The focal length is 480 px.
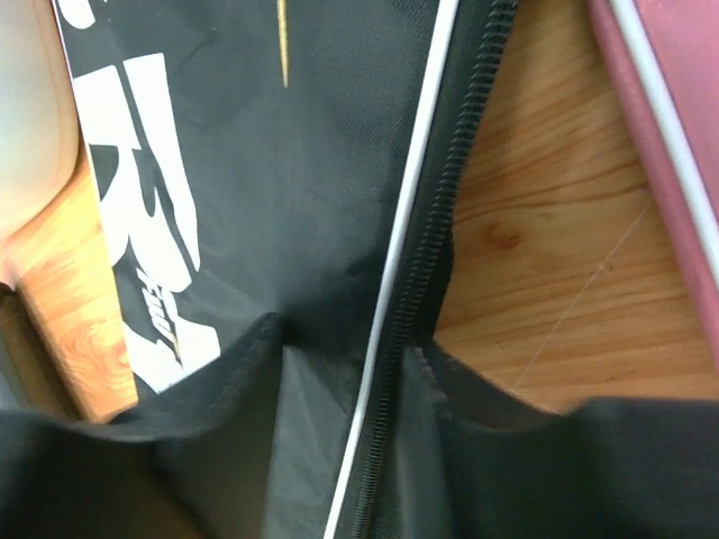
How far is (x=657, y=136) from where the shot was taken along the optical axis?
0.294ft

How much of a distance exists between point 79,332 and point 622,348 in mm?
368

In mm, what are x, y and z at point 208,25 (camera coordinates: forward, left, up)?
(133, 43, 69)

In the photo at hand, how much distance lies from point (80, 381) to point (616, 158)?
0.412 meters

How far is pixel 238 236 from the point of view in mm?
150

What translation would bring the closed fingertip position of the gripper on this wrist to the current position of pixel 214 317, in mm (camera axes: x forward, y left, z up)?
(23, 40, 0)

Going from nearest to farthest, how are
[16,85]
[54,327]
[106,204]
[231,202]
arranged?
[231,202], [106,204], [16,85], [54,327]

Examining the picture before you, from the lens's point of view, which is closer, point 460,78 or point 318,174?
point 460,78

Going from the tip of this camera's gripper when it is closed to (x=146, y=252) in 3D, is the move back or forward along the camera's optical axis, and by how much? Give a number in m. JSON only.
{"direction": "forward", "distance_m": 0.039}

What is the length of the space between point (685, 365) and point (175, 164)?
15.3cm

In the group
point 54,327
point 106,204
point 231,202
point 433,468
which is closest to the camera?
point 433,468

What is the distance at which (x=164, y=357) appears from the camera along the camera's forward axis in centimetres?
20.8

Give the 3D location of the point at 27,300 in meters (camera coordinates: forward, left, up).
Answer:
(0.427, 0.306, -0.028)

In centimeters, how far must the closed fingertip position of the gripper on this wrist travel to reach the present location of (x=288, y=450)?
4.9

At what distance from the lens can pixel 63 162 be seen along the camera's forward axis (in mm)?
262

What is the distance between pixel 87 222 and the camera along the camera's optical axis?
0.967 feet

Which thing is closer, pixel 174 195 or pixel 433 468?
pixel 433 468

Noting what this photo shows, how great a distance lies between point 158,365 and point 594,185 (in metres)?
0.187

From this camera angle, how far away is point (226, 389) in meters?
0.087

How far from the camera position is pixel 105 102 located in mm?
175

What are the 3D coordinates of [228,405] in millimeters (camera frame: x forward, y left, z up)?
(79, 22, -23)

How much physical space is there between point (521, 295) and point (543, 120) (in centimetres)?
4.3

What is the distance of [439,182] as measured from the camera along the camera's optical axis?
10.1cm

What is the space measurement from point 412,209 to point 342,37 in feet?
0.138

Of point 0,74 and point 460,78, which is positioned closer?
point 460,78

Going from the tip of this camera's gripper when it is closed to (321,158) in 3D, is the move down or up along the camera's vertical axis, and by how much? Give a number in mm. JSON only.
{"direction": "up", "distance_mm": 45}

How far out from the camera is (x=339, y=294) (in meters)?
0.131
